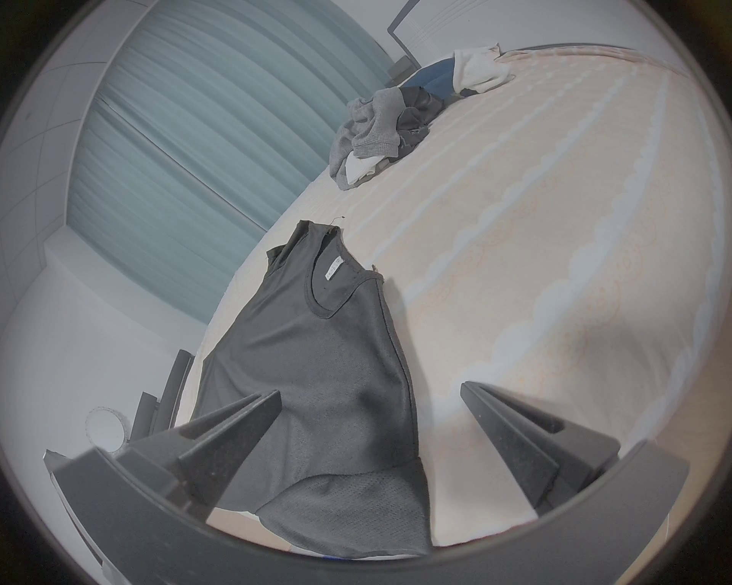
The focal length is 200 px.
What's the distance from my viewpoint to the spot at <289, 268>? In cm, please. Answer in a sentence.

I'd estimate 36.8 centimetres.

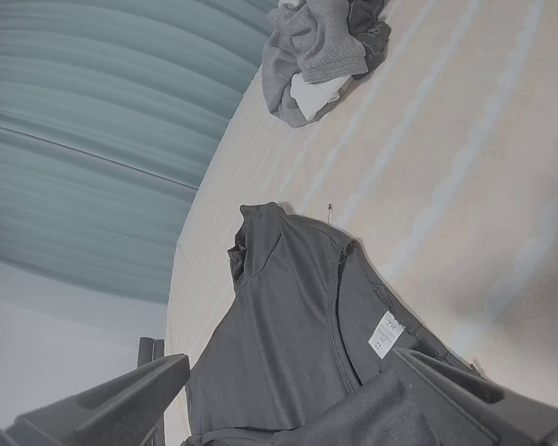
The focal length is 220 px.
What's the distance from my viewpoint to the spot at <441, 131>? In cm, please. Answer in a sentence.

I'd estimate 15.6 centimetres.

